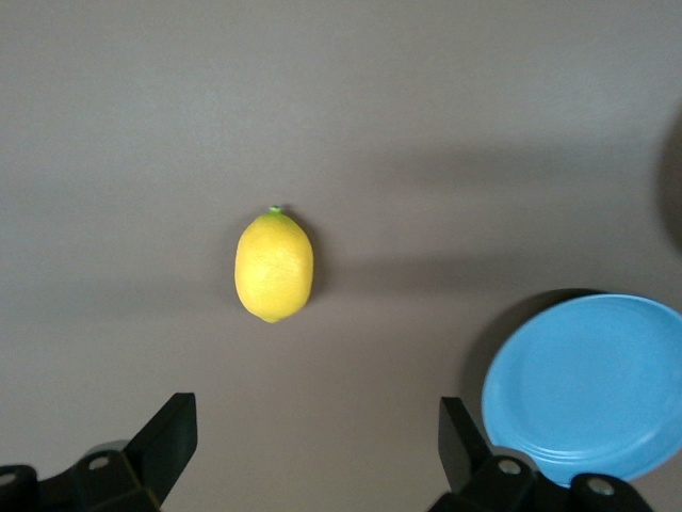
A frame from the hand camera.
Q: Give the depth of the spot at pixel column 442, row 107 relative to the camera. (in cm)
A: 33.2 centimetres
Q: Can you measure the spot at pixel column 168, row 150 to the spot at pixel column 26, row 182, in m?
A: 0.133 metres
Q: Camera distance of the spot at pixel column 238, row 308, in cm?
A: 38.5 centimetres
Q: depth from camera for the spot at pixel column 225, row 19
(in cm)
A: 32.0 centimetres
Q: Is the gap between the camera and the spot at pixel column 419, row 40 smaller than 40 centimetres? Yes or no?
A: Yes
